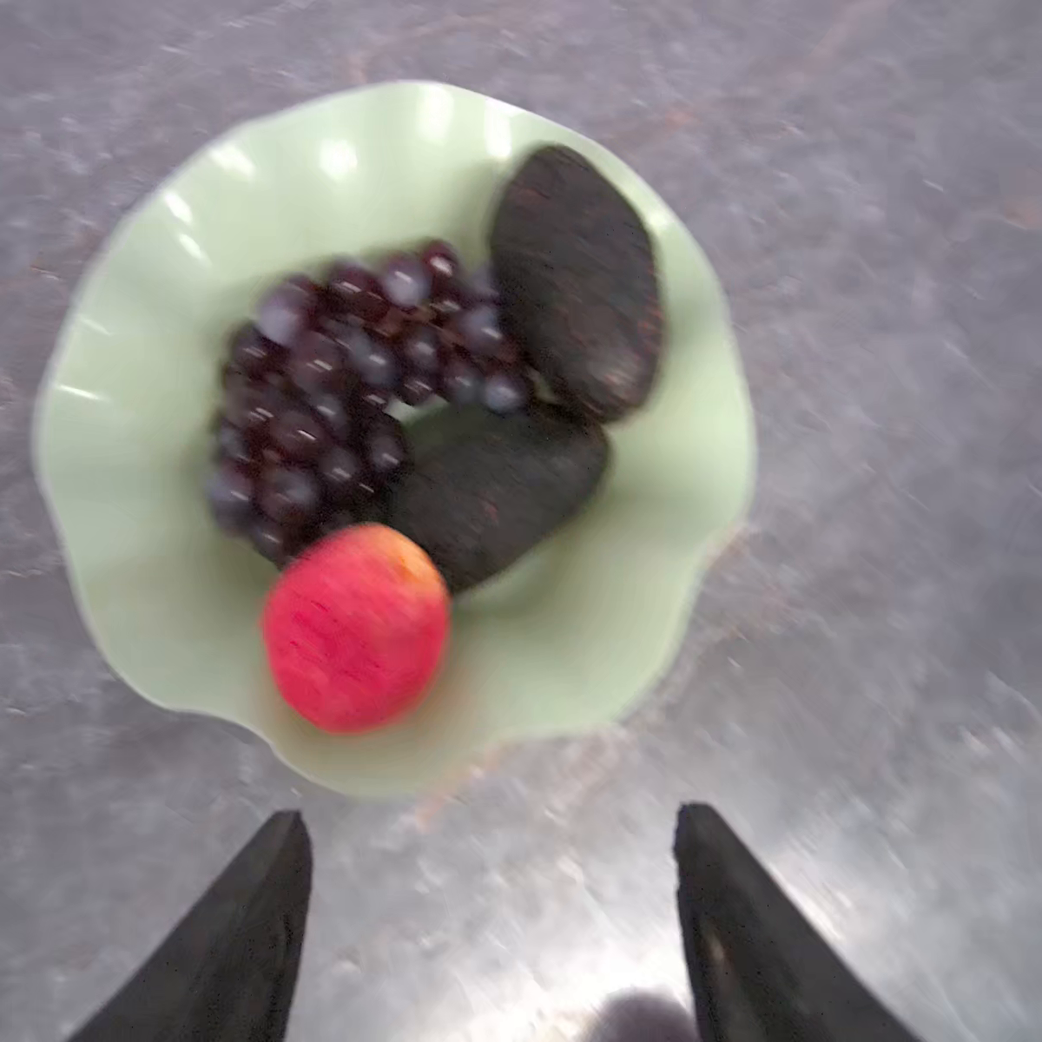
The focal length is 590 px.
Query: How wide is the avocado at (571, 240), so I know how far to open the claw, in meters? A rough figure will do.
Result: 0.05 meters
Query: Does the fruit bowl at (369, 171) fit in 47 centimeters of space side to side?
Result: yes
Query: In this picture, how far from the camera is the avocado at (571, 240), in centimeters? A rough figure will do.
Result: 18 centimeters
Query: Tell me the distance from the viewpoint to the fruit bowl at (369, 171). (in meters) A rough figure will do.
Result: 0.23 meters
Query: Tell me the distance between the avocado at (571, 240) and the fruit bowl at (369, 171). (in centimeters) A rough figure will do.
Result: 10 centimeters
